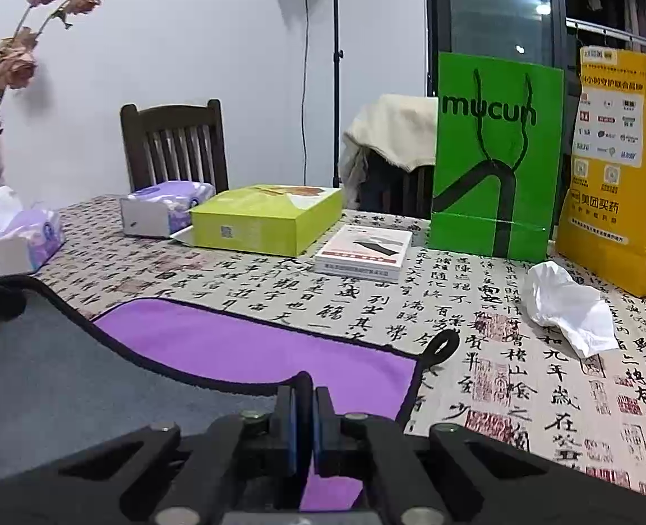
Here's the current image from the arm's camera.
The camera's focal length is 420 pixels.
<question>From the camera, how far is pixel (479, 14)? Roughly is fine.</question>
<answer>170 centimeters</answer>
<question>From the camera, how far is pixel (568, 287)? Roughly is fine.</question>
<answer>33 centimeters</answer>
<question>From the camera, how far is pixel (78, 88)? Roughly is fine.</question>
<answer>84 centimeters</answer>
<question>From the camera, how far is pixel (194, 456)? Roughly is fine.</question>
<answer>7 centimeters</answer>
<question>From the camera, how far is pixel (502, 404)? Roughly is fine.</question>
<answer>26 centimeters</answer>
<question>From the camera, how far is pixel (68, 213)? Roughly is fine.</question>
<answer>80 centimeters</answer>
